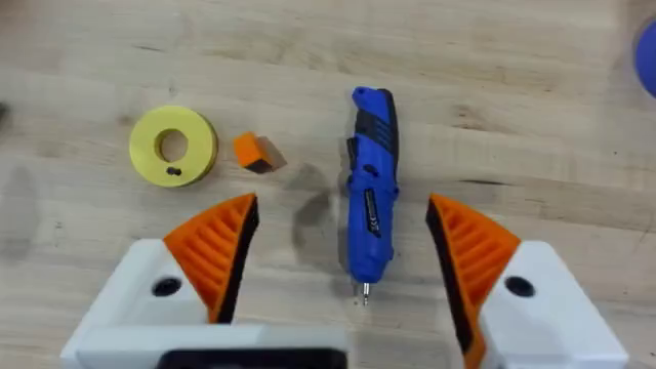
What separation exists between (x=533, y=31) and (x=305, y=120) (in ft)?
0.942

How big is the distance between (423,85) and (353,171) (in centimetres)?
13.6

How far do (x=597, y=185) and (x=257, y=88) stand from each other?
15.98 inches

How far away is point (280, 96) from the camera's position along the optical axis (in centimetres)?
42.6

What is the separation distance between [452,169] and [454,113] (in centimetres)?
6.5

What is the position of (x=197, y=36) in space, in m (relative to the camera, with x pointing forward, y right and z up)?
(0.427, -0.154, 0.163)

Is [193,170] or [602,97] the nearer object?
[193,170]

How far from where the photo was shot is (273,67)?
1.403ft

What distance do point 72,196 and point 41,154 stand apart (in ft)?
0.192

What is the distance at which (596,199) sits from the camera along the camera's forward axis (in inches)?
16.97

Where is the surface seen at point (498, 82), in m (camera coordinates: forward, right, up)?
(0.434, 0.193, 0.112)

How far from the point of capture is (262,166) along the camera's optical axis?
14.68 inches

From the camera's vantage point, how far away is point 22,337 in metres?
0.405

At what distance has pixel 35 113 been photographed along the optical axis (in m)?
0.417

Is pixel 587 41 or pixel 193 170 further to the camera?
pixel 587 41

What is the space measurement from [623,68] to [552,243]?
22.4 centimetres

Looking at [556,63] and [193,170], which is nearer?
[193,170]

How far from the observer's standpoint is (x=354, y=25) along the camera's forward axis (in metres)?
0.433

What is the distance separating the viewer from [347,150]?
0.403m

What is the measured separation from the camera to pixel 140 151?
0.403m

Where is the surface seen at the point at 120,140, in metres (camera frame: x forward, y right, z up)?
(0.418, -0.237, 0.042)
